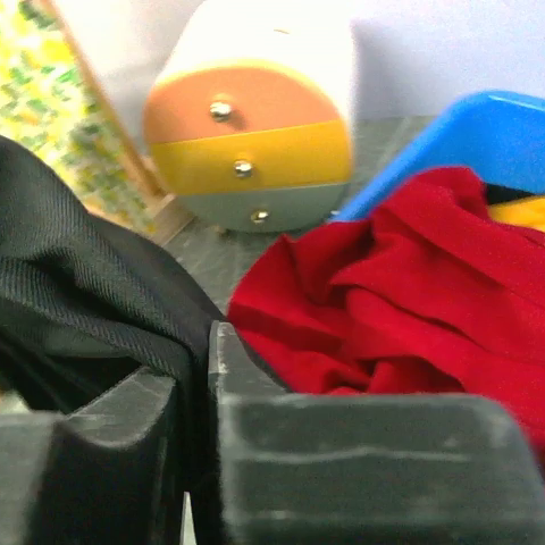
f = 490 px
**Question:** Scanning the photo from its right edge to its left, does the centre come after or before the red cloth at 425,298?
**Answer:** After

**Question:** Sorting detections by x ascending, would the black cloth at 67,300 come after or before an object sitting exactly at the image centre?
**Answer:** Before

**Question:** Is there more horizontal room between the black cloth at 67,300 and the left edge of the photo than between it and the right edge?
**Answer:** No

**Question:** With col = 1 - int(2 * x / width), which index would the red cloth at 425,298 get, column 0 or column 1?
**Answer:** Column 0

